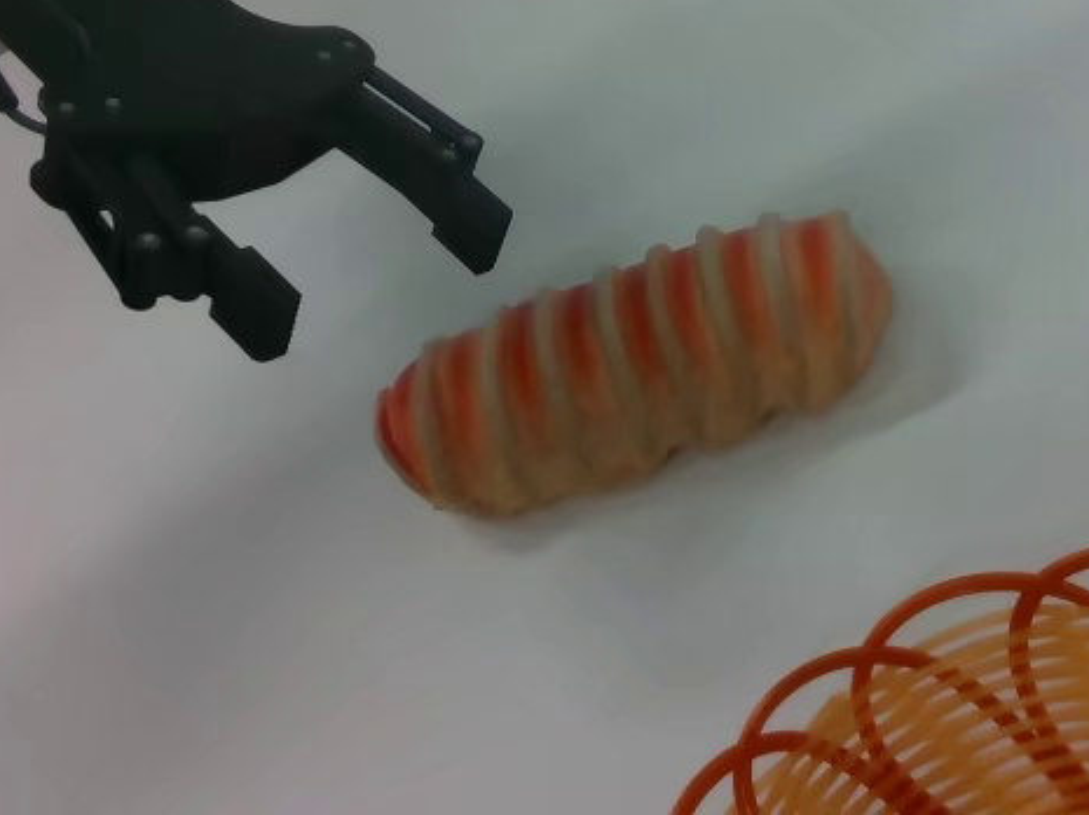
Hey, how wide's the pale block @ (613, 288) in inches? No pale block in view.
